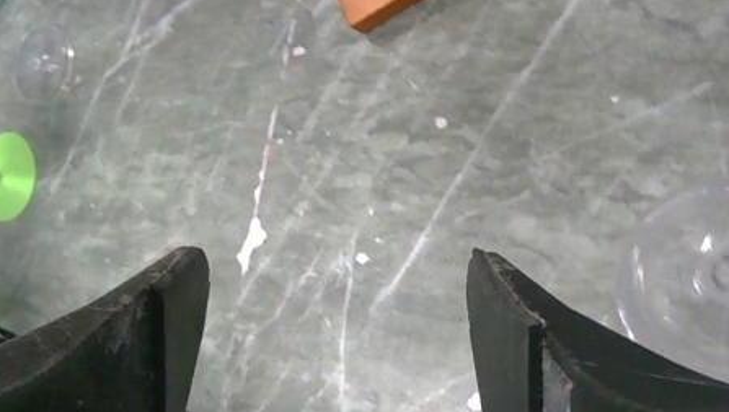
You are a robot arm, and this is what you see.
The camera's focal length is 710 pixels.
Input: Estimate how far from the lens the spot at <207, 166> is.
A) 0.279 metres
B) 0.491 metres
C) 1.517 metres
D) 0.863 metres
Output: B) 0.491 metres
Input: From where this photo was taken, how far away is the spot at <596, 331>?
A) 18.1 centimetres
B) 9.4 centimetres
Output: B) 9.4 centimetres
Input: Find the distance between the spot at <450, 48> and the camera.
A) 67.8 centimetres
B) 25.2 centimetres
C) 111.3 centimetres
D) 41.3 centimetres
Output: D) 41.3 centimetres
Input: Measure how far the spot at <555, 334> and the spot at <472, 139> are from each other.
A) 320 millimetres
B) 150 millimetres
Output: A) 320 millimetres
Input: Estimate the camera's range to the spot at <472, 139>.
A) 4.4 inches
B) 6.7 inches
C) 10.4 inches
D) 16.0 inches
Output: D) 16.0 inches
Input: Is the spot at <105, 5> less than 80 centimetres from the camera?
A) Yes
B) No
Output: A) Yes
